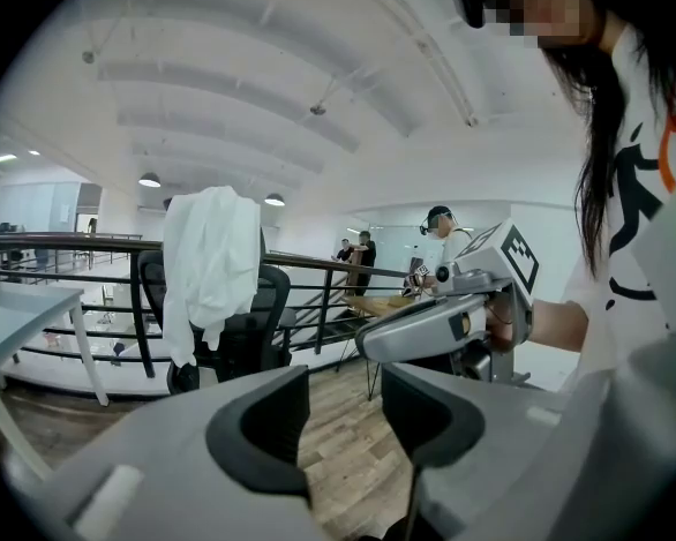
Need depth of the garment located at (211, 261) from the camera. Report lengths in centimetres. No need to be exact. 32
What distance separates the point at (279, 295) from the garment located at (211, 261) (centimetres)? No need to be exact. 22
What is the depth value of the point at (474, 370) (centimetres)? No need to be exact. 11
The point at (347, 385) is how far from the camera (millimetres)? 1352
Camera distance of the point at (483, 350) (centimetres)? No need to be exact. 12
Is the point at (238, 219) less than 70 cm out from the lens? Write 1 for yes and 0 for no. 1
